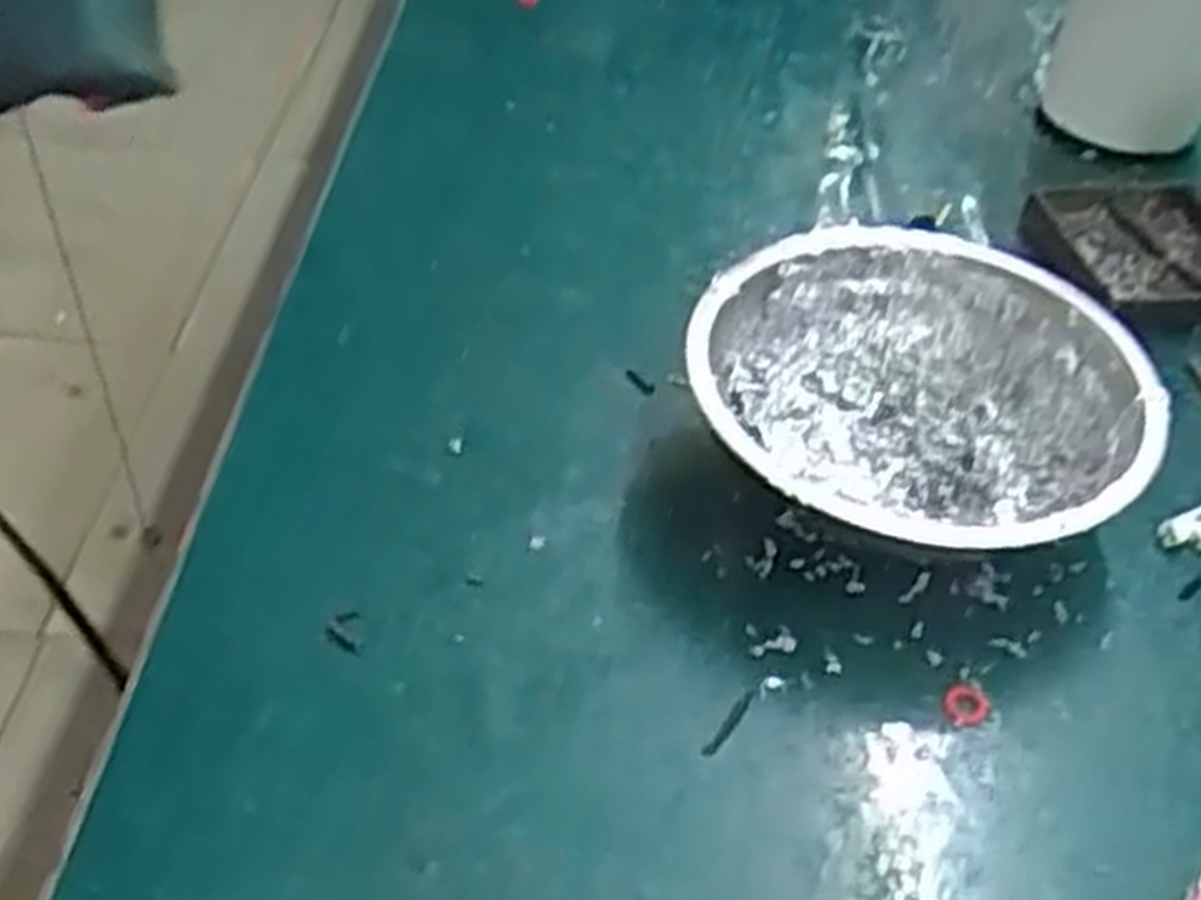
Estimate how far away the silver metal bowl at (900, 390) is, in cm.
39.6
